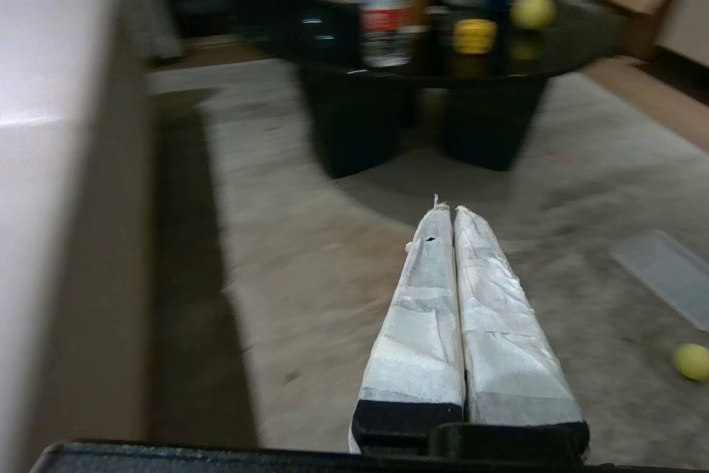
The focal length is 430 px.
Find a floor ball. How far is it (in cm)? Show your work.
Position in the image: (695, 362)
Edges: (696, 343), (696, 381)
Size in pixels = 381 − 343 = 38 px
Actual size ≈ 6.9 cm
Distance = focal length × actual size ÷ size in pixels = 430 × 6.9 ÷ 38 = 78.1 cm
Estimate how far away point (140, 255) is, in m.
0.726
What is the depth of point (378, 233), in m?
1.073
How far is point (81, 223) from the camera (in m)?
0.509
